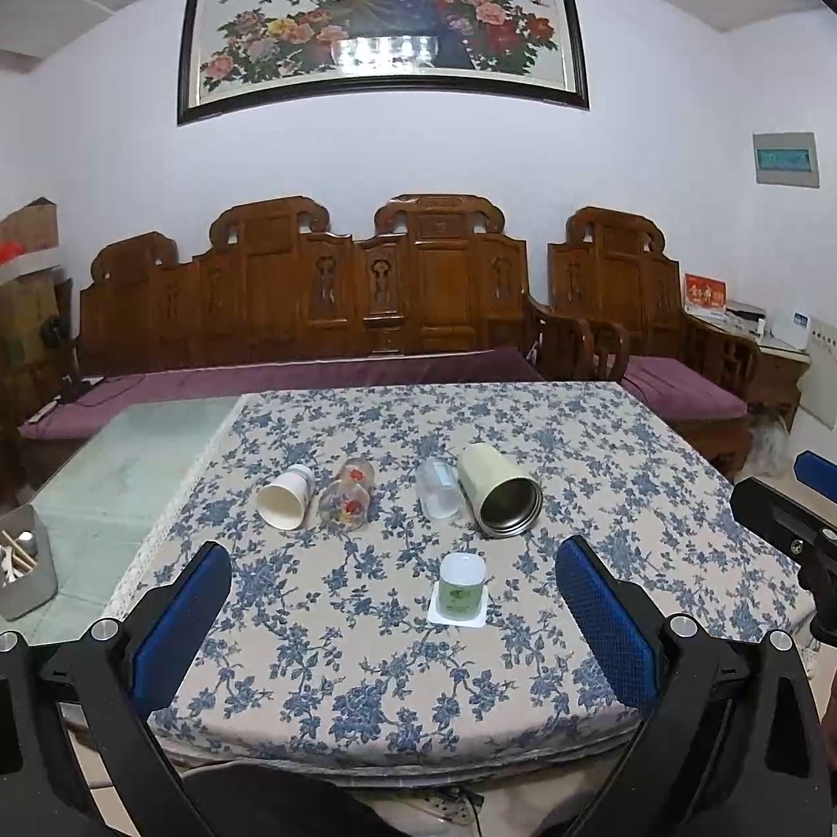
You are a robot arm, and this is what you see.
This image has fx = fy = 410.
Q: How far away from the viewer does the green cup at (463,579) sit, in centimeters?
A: approx. 37.5 cm
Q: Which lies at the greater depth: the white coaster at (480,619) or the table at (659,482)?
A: the table
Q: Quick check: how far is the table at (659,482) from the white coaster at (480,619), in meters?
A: approx. 0.422 m
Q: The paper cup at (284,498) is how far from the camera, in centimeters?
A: approx. 51.9 cm
